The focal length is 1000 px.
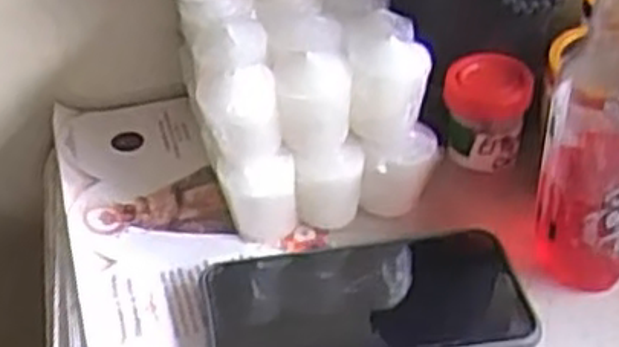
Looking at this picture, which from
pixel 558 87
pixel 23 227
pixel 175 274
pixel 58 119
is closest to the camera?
pixel 558 87

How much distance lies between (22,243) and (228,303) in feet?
0.704

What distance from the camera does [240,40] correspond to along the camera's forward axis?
0.524 metres

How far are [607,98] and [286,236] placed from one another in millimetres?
178

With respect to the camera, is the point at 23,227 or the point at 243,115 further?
the point at 23,227

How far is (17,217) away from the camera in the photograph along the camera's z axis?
27.06 inches

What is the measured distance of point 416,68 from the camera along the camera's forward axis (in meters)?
0.497

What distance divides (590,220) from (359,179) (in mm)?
118

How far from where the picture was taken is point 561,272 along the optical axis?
50.6cm

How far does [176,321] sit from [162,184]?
0.115 m

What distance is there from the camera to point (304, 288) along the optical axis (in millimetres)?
575

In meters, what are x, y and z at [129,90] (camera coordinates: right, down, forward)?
(-0.118, -0.054, 0.645)

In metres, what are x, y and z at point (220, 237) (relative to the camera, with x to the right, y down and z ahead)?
(-0.049, 0.035, 0.547)

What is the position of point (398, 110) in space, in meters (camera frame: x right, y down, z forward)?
(0.044, -0.031, 0.505)

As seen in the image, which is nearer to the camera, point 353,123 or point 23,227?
point 353,123

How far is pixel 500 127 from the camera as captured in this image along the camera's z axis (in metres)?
0.539

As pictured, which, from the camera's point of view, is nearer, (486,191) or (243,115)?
(243,115)

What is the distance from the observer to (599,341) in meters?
0.479

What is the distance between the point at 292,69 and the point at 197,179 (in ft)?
0.384

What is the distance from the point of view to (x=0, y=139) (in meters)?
0.639

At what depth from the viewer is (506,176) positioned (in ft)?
1.833

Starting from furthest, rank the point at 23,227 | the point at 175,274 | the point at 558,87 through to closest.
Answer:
the point at 23,227, the point at 175,274, the point at 558,87

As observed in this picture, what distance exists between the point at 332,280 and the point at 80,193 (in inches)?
6.06
